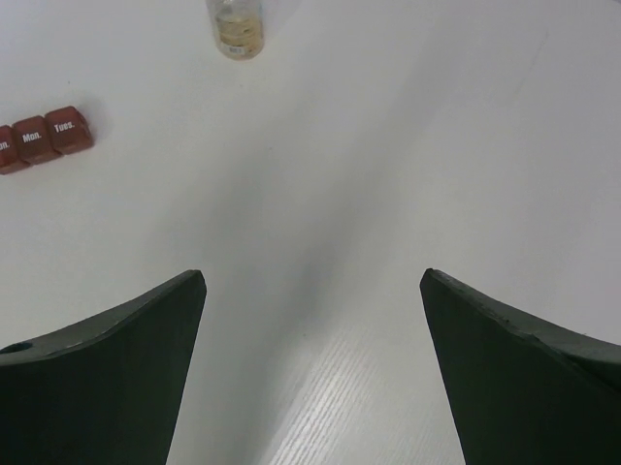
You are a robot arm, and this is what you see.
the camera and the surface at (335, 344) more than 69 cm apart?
No
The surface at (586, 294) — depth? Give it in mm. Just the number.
367
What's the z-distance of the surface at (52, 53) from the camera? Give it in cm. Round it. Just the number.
38
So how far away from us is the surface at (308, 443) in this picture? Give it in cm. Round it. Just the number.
32
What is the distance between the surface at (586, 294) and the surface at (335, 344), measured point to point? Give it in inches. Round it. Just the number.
10
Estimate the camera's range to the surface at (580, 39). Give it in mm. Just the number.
433
